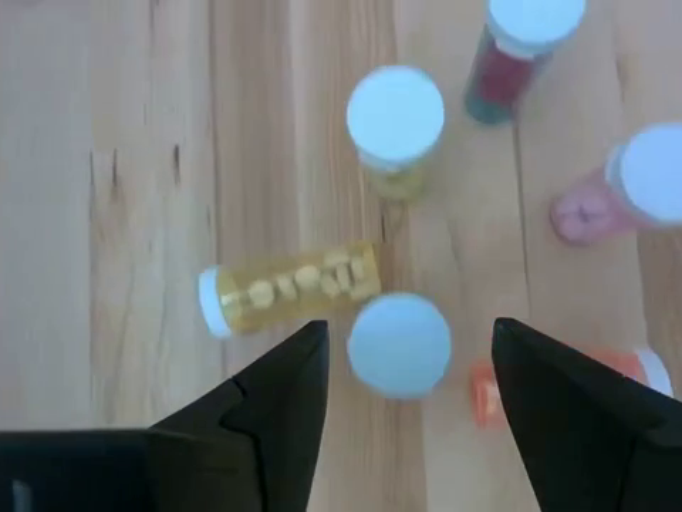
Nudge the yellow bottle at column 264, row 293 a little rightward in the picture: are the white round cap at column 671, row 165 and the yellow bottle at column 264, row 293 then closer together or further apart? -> closer together
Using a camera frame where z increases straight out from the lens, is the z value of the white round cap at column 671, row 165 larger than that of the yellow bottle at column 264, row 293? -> no
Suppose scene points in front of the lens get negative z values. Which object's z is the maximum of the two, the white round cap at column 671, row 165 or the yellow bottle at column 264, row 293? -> the white round cap
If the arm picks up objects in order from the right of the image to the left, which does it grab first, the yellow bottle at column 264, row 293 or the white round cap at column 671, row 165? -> the white round cap
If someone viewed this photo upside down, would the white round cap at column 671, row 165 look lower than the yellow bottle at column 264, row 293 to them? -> yes
